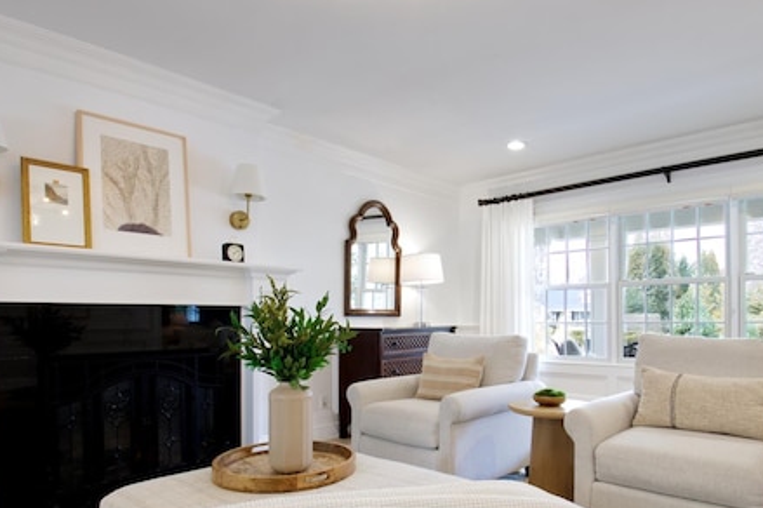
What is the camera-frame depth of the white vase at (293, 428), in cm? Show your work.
Edges: (288, 383), (288, 474)
Real size across the view ≈ 29.4 cm
Apparent size = 474 − 383 = 91 px
Focal length ≈ 540 px
Distance from the camera = focal length × real size ÷ apparent size = 540 × 29.4 ÷ 91 = 174.5 cm
